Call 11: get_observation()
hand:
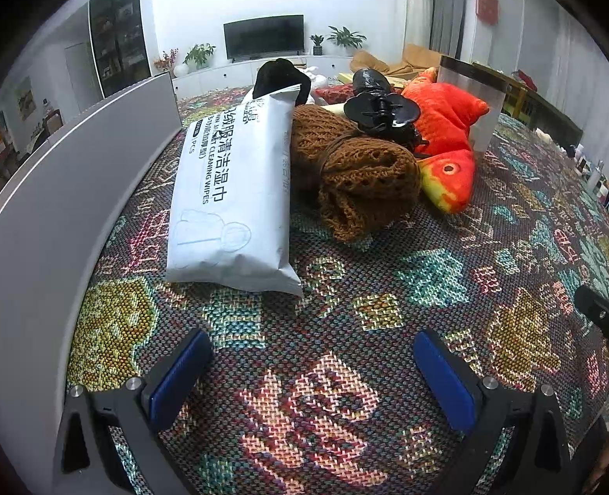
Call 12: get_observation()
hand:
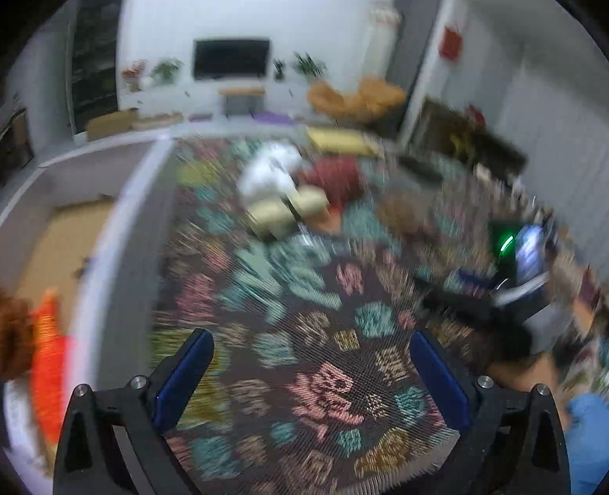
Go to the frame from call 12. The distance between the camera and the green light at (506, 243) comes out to 14 cm.
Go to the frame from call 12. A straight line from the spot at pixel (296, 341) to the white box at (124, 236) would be 19 cm long.
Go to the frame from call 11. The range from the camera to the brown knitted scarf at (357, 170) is 12 cm.
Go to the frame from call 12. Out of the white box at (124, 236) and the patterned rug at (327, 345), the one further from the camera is the patterned rug.
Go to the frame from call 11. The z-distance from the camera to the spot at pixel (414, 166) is 11 cm.
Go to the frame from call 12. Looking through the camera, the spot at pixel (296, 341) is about 23 cm away.
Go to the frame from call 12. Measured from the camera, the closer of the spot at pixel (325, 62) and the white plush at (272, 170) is the white plush at (272, 170).
